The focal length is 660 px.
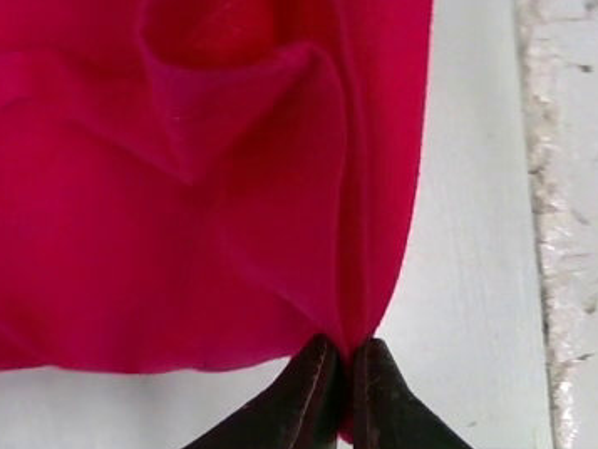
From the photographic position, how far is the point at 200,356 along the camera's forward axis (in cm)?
22.5

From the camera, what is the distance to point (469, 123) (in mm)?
273

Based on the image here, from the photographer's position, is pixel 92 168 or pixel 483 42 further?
pixel 483 42

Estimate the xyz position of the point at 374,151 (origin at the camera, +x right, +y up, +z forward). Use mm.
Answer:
(18, 17, 155)

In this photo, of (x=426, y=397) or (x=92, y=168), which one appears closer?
(x=92, y=168)

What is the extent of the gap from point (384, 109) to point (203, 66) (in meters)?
0.081

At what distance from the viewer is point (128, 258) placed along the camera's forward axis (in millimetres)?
222

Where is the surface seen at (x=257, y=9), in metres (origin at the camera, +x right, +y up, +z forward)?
(-0.012, 0.066, 0.210)

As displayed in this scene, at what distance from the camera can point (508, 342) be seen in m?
0.281

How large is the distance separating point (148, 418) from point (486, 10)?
0.211m

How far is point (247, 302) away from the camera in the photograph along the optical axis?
0.216 metres

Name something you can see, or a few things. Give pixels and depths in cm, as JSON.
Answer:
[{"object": "pink cloth", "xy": [96, 116], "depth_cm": 21.8}]

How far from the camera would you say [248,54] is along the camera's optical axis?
210mm

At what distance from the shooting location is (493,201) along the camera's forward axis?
277 mm

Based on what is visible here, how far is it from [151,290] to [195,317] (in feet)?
0.055

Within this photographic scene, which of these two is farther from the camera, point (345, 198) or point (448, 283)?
point (448, 283)

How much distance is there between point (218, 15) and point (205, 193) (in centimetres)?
5.6

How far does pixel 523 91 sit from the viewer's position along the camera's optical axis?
0.279m
